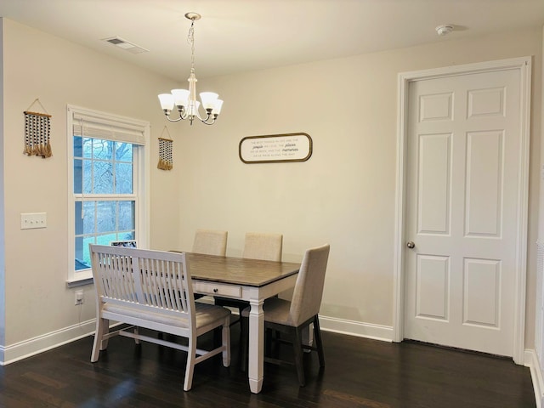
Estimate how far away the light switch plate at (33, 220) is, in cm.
310.7
